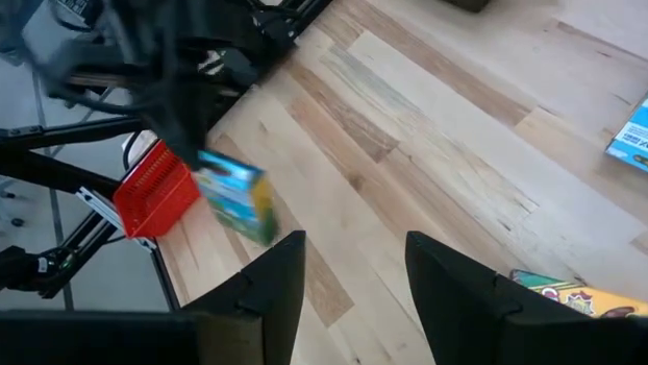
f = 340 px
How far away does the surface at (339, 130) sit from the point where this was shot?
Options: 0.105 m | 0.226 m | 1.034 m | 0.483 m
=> 0.483 m
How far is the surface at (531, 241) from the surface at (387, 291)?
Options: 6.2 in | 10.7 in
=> 6.2 in
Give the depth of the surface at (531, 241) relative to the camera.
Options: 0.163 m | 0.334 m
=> 0.334 m
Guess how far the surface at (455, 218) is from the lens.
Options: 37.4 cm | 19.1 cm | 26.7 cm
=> 37.4 cm
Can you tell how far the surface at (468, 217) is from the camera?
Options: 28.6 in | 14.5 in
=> 14.5 in
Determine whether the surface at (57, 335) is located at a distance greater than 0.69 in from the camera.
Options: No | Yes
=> Yes
